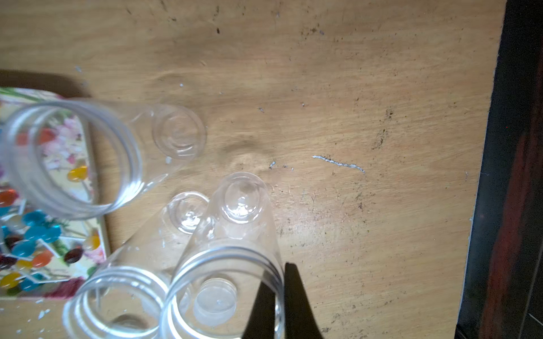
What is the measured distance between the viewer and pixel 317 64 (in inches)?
7.37

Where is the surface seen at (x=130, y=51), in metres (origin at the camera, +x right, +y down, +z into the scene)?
(-0.133, -0.100, 0.175)

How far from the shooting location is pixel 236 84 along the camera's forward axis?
0.614 ft

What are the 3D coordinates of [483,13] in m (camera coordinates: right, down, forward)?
(0.203, -0.141, 0.184)

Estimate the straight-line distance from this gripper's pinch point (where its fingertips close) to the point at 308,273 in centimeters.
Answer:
17.9

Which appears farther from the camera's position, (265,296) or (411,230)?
(411,230)

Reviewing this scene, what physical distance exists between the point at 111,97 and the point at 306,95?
0.191m

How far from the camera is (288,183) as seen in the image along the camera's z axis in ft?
0.711

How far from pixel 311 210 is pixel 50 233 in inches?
11.33

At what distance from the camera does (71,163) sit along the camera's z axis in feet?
0.631

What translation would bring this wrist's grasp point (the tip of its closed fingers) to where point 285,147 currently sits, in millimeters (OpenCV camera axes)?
(11, -71, 111)

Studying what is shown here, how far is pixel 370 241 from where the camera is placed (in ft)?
0.798

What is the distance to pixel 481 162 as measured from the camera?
0.225 m

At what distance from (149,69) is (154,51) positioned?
1.6 centimetres

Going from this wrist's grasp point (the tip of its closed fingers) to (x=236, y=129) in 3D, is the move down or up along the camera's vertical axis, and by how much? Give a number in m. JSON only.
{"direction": "up", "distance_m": 0.088}

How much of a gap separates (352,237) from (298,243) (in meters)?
0.068

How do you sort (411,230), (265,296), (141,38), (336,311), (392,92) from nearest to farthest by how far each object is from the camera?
(265,296), (141,38), (392,92), (411,230), (336,311)

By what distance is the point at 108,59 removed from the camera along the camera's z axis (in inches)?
6.89

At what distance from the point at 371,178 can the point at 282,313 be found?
0.184m

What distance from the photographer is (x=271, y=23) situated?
0.577 ft

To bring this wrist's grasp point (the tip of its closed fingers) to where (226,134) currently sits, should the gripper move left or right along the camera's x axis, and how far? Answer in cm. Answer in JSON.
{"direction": "left", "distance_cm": 5.2}

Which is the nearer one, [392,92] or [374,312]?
[392,92]

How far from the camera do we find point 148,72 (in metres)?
0.180

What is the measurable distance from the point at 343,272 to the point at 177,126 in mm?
262

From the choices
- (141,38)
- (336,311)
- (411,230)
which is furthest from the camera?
(336,311)

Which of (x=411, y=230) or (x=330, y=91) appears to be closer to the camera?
(x=330, y=91)

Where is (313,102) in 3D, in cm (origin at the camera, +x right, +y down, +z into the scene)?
(4.0, -6.3, 19.6)
